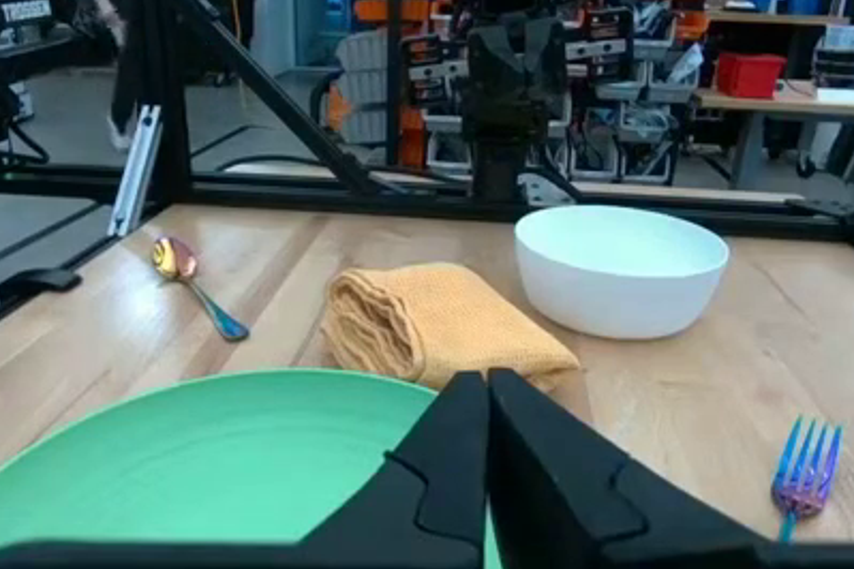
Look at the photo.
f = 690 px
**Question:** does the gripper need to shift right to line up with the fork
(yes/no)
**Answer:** yes

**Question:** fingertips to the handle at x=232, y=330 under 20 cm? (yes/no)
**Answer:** no

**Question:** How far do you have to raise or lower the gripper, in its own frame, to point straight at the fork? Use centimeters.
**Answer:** down by 16.2 cm

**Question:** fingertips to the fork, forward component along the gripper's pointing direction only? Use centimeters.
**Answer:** about 19.4 cm

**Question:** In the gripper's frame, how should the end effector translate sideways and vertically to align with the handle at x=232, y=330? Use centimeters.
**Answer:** left by 14.3 cm and down by 15.3 cm

